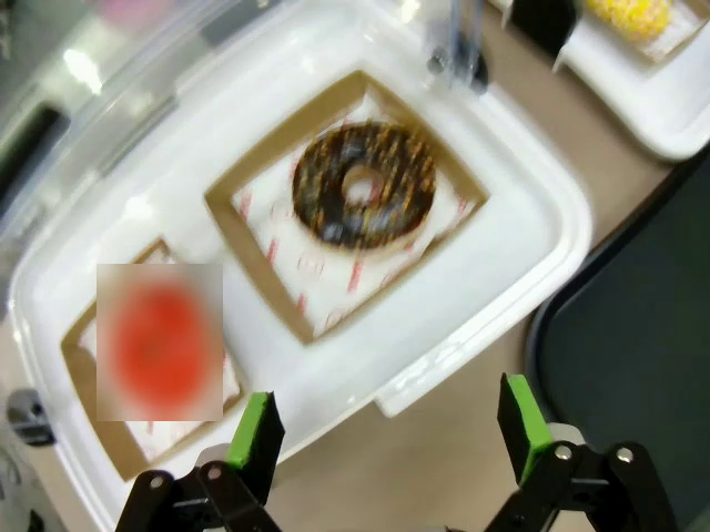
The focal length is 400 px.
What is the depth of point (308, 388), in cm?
25.8
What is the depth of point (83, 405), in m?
0.262
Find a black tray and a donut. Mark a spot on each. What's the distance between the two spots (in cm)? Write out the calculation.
Black tray: at (617, 357), depth ≈ 23.1 cm
Donut: at (381, 150), depth ≈ 24.5 cm
Difference across the image ≈ 21.2 cm
Depth difference = 24.5 - 23.1 = 1.4 cm
Straight-line distance = √(difference across the image² + depth difference²) = √(21.2² + 1.4²) = 21.2 cm
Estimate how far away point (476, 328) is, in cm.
23.2
